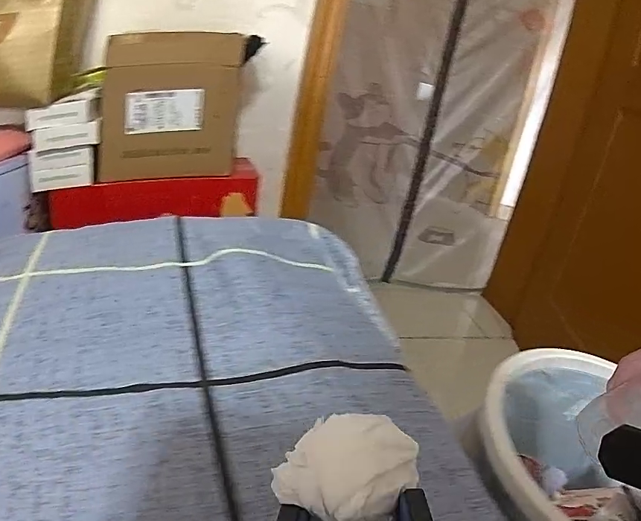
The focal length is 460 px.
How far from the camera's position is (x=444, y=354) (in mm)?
1270

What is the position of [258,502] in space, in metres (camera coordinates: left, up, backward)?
(0.032, -0.116, -0.198)

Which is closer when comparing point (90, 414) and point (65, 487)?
point (65, 487)

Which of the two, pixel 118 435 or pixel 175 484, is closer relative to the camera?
pixel 175 484

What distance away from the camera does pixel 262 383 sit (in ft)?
0.91

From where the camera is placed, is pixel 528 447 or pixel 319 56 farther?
pixel 319 56

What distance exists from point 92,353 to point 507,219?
1515mm

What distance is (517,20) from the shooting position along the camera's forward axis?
120.7 centimetres

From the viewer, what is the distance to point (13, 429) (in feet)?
0.70

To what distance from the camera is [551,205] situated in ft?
4.25

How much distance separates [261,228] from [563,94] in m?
1.22

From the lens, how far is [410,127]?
1323mm

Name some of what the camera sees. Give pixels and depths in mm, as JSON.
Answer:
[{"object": "crumpled white tissue ball", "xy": [348, 476], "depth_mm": 101}, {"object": "counter", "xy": [65, 458], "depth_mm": 203}]

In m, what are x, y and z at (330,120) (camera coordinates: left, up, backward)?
(-0.021, 0.400, -1.261)

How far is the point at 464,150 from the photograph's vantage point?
139.1cm

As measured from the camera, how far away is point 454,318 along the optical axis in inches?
57.57

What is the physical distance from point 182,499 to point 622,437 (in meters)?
0.19

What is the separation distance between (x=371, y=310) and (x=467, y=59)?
1.13 metres
